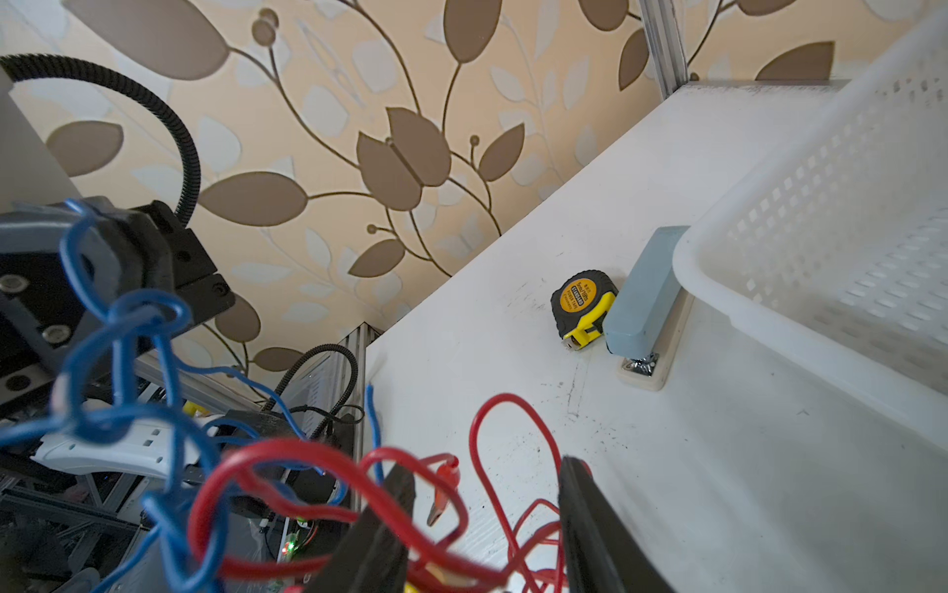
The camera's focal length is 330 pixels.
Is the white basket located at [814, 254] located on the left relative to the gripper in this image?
No.

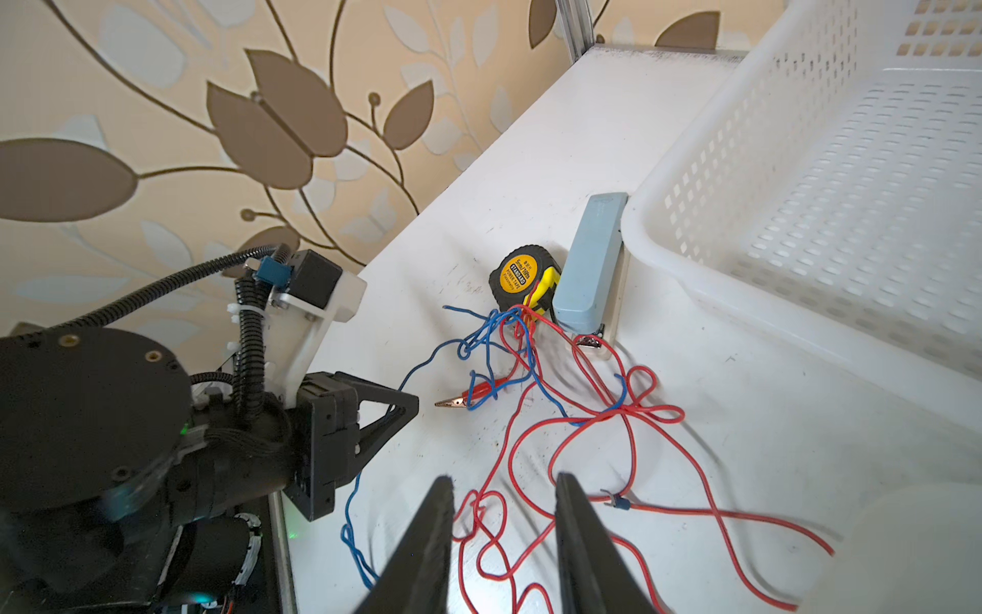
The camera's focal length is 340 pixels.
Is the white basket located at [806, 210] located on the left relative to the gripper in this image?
No.

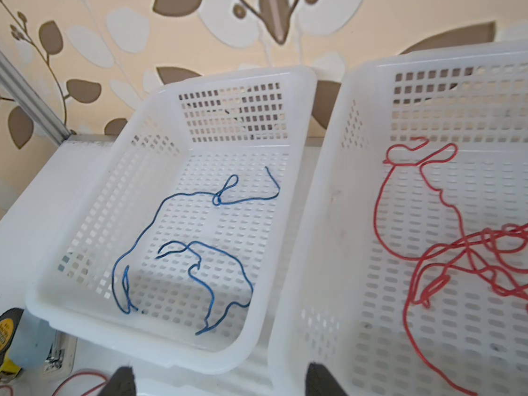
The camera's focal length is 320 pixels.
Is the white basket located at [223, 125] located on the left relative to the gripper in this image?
No.

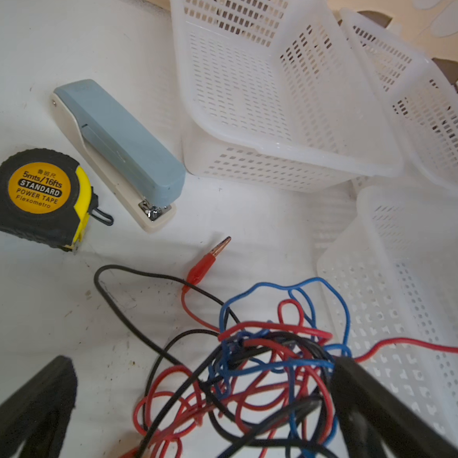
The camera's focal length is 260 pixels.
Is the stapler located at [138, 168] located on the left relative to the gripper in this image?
Yes.

